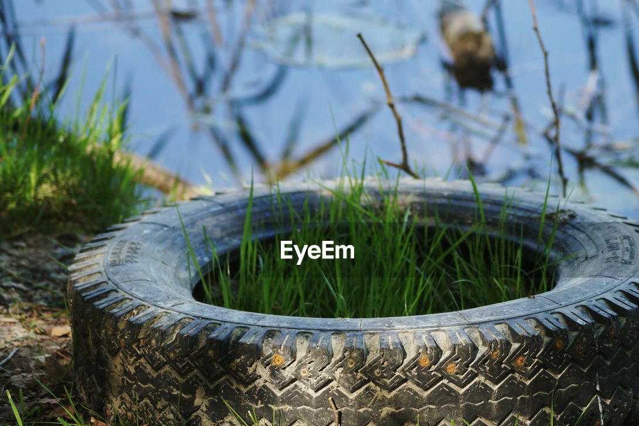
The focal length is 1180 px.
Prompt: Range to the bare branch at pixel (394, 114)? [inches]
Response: 50

